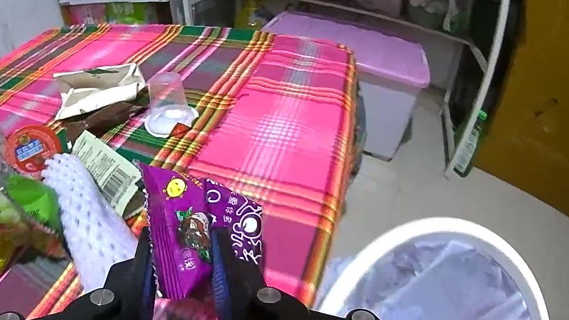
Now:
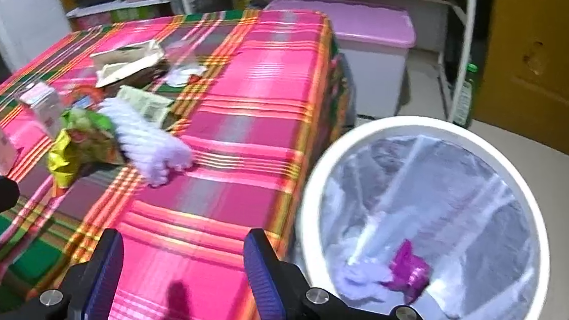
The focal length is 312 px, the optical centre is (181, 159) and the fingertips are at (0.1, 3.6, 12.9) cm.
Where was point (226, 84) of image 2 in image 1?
[223, 145]
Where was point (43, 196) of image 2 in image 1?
out of view
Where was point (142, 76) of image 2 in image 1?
[114, 112]
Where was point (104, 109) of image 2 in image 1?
[51, 174]
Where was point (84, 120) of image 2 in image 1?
[12, 212]
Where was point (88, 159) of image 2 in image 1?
[24, 244]
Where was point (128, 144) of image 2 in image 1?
[73, 242]
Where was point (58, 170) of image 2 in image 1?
out of view
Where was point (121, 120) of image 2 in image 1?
[69, 198]
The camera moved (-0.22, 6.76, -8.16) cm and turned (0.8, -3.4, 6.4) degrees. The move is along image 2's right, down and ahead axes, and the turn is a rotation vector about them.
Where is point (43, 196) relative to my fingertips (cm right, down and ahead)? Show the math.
In image 1: out of view, so can't triangulate
Depth by eye ≈ 25.9 cm
Right of the camera ≈ -12.3 cm
Down from the camera ≈ 3.3 cm
Offset = (right, down, depth) − fingertips = (-12.3, 3.3, 25.9) − (0.1, 3.6, 12.9) = (-12.4, -0.3, 13.0) cm
Would the fingertips close on that exact spot? no
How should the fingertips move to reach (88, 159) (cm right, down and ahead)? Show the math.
In image 1: (24, 244)
Lens distortion: too large to triangulate
Depth by eye ≈ 26.3 cm
Right of the camera ≈ -8.1 cm
Down from the camera ≈ 0.0 cm
Offset = (right, down, depth) − fingertips = (-8.1, 0.0, 26.3) − (0.1, 3.6, 12.9) = (-8.2, -3.6, 13.4) cm
Would the fingertips close on that exact spot? no
